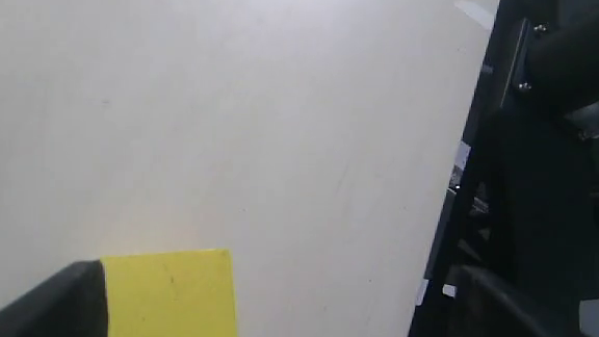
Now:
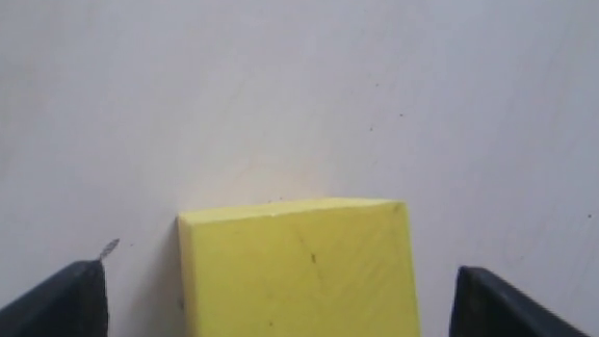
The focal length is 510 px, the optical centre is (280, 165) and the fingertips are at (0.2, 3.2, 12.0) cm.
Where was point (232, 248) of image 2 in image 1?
[123, 271]
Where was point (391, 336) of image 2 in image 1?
[218, 328]
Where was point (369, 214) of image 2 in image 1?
[207, 256]
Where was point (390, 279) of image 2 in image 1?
[218, 293]
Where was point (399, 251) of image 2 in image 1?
[225, 278]
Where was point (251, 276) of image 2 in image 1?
[133, 289]
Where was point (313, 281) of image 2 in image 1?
[171, 293]
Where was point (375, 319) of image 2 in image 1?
[209, 317]
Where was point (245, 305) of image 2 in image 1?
[129, 306]
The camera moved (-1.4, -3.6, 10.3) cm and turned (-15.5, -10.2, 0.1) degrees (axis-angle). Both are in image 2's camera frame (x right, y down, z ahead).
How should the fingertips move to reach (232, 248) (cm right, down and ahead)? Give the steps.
In image 1: (123, 271)
Lens distortion: small
Corrected for the turn = (123, 271) rotated by (15.5, 10.2, -0.1) degrees = (221, 130)
Shift in y = 130 - 248 = -118 px
Pixels from centre = 130 - 165 = -35 px
Depth = (focal length * move down - pixels from centre * move ahead) / shift = (510 * (-3.6) - (-35) * 10.3) / (-118) = (-1836 - (-360.5)) / (-118) = -1475.5 / (-118) = 12.5 cm
Right of the camera = (x - centre x) * depth / focal length = (232 - 280) * 12.5 / 510 = -1.2 cm
Down from the camera = (y - centre y) * depth / focal length = (248 - 165) * 12.5 / 510 = 2.0 cm
From the fingertips = (right, down, depth) - fingertips = (-1.2, 2.0, 12.5) - (0.2, 3.2, 12.0) = (-1.4, -1.2, 0.5) cm
Between the fingers? maybe
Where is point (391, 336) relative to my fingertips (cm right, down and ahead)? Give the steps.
In image 1: (218, 328)
Lens distortion: small
Corrected for the turn = (218, 328) rotated by (15.5, 10.2, -0.1) degrees = (311, 184)
Shift in y = 184 - 336 = -152 px
Pixels from centre = 184 - 165 = 19 px
Depth = (focal length * move down - pixels from centre * move ahead) / shift = (510 * (-3.6) - 19 * 10.3) / (-152) = (-1836 - 195.7) / (-152) = -2031.7 / (-152) = 13.4 cm
Right of the camera = (x - centre x) * depth / focal length = (391 - 280) * 13.4 / 510 = 2.9 cm
Down from the camera = (y - centre y) * depth / focal length = (336 - 165) * 13.4 / 510 = 4.5 cm
From the fingertips = (right, down, depth) - fingertips = (2.9, 4.5, 13.4) - (0.2, 3.2, 12.0) = (2.7, 1.3, 1.4) cm
Between the fingers? maybe
